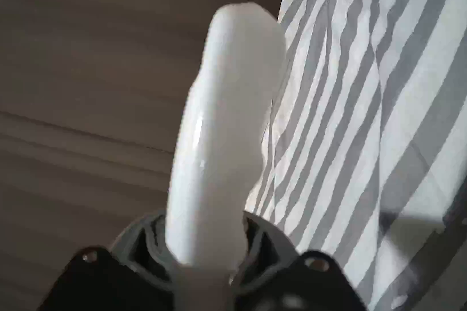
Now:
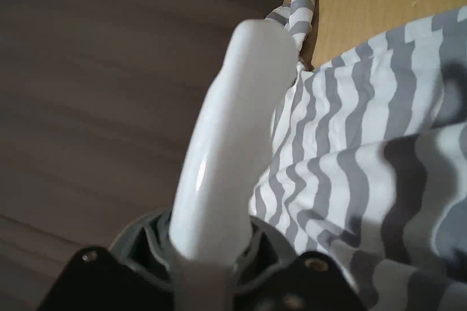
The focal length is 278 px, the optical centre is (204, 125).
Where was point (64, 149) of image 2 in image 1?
[91, 45]
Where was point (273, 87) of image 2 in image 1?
moved
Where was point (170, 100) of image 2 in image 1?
out of view
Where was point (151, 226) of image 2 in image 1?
on the gripper
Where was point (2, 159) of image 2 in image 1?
[29, 63]
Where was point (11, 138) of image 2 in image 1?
[35, 41]
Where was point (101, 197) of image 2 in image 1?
[135, 92]
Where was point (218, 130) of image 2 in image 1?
moved
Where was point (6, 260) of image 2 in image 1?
[47, 164]
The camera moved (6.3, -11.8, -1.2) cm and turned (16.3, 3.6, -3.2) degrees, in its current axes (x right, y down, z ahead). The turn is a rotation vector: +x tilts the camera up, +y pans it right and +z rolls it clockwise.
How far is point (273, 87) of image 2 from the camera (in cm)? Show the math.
In image 1: it moved, so can't triangulate
Depth ~ 8.6 cm
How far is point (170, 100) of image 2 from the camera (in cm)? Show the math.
In image 1: out of view, so can't triangulate
Depth ~ 101.2 cm
